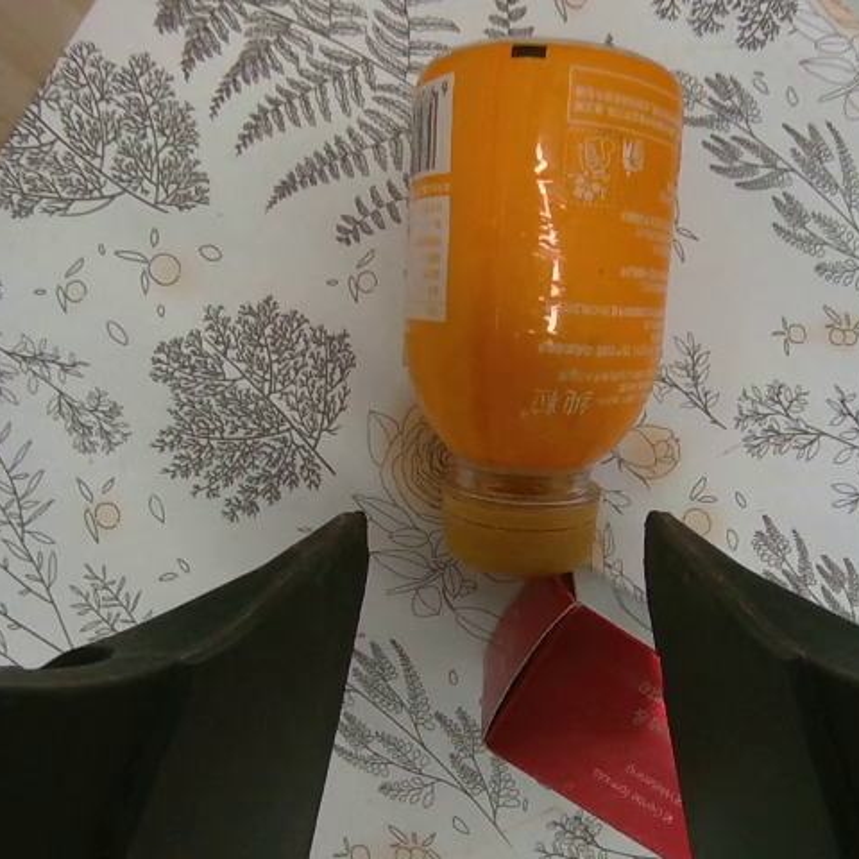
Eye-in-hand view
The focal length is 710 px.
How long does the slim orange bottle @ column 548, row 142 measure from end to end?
About 11.5cm
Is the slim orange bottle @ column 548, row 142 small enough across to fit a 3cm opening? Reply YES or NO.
NO
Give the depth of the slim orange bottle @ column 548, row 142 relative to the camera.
About 13.8cm
